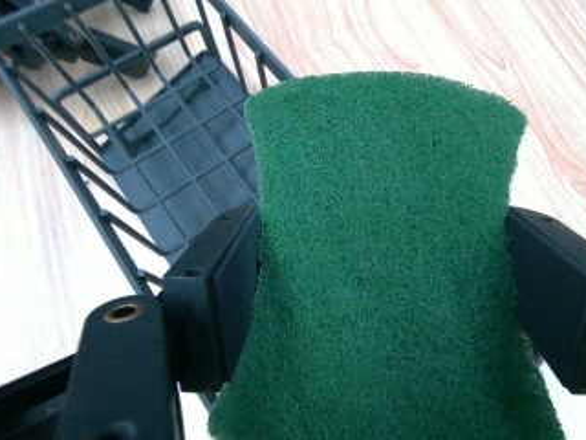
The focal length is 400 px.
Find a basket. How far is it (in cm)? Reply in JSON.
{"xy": [130, 138], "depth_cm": 23.3}
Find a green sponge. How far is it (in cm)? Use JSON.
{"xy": [385, 356], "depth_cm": 8.2}
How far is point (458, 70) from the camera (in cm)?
29.3
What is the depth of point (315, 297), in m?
0.085
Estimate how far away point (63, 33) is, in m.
0.231
